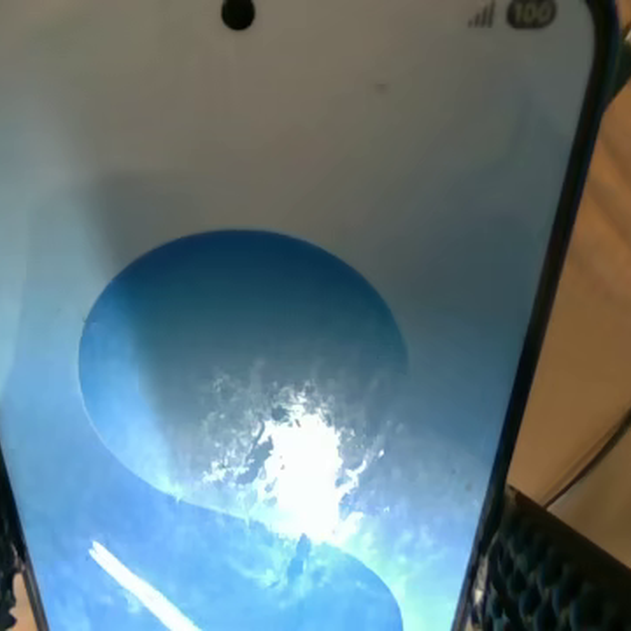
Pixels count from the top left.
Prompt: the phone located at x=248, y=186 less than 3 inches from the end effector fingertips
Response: Yes

